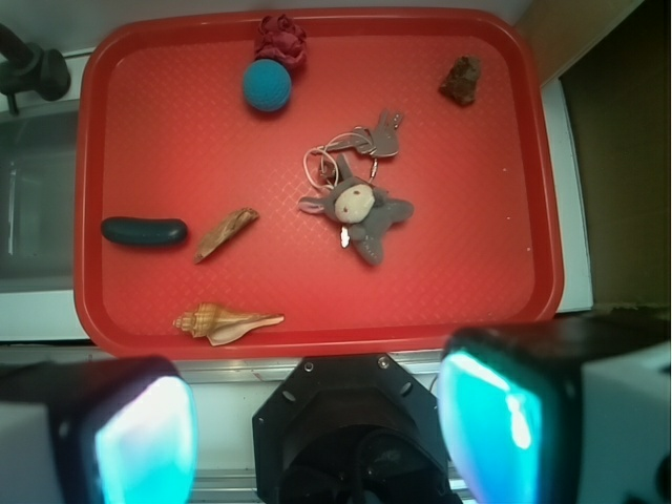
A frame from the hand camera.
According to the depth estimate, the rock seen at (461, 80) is 0.290 m from the camera.
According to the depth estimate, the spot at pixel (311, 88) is 0.313 m from the camera.
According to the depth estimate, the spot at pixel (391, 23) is 0.311 m from the camera.
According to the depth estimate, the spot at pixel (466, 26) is 0.312 m from the camera.
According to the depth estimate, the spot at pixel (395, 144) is 0.304 m from the camera.
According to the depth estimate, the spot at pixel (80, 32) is 0.302 m from the camera.
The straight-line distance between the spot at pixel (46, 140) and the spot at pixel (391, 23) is 0.343 m.
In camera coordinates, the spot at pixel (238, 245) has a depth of 0.300 m.
